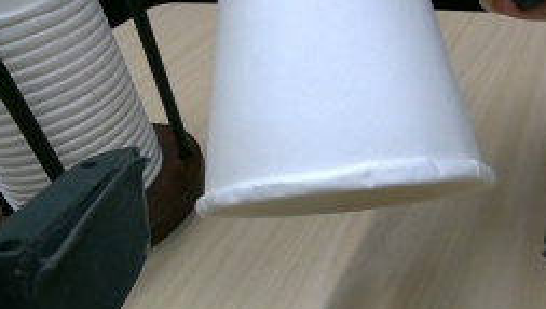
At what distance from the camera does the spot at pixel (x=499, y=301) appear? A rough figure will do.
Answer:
16 centimetres
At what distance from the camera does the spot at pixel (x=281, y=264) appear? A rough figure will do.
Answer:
20 centimetres
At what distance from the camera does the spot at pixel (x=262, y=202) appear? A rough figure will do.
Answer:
10 centimetres
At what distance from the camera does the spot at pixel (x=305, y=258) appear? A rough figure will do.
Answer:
20 centimetres
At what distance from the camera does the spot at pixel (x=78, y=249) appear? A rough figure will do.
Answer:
7 centimetres
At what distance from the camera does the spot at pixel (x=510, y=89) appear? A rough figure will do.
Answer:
26 centimetres
